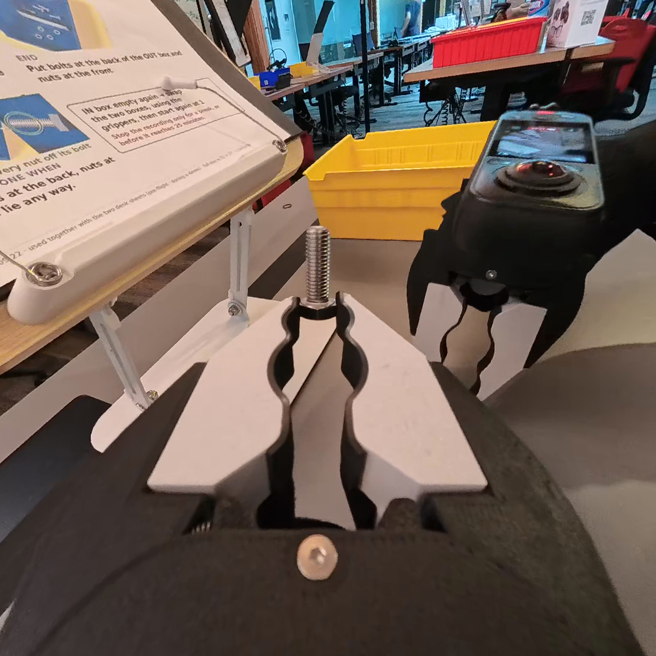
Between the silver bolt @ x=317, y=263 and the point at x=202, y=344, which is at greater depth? point at x=202, y=344
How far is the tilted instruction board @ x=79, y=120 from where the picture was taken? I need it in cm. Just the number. 18.9
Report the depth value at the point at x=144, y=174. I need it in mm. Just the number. 195
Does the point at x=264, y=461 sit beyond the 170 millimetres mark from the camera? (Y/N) N
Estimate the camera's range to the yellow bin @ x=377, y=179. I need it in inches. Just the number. 16.8
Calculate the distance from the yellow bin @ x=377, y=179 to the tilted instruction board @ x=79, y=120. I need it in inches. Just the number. 12.7
